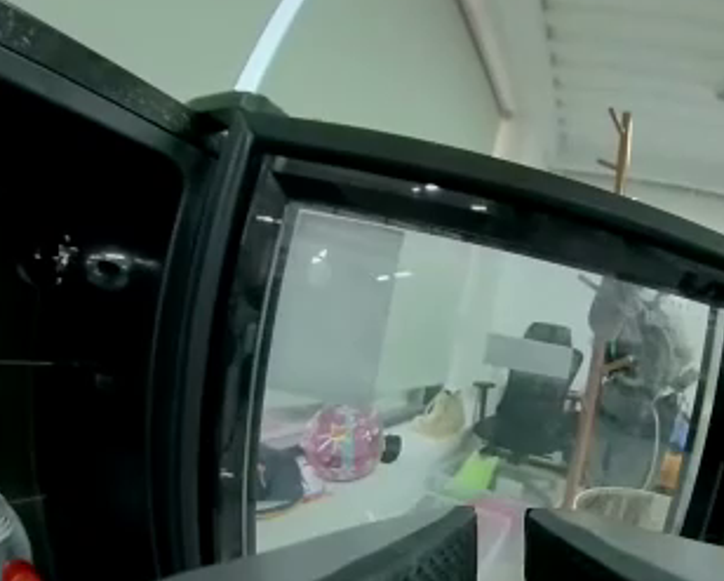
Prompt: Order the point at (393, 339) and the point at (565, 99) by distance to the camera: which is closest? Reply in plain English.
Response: The point at (393, 339), by the look of it.

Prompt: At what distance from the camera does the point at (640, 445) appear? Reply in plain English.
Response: I'd estimate 15.1 cm.

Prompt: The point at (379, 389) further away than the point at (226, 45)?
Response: no

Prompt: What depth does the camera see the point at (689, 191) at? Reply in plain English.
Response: Maybe 242.1 cm.

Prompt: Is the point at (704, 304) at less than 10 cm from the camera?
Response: no

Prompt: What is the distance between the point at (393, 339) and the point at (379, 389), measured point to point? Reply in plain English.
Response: Straight line: 3.2 cm.

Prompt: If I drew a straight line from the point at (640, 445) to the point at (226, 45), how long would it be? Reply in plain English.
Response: Somewhere around 105.6 cm.

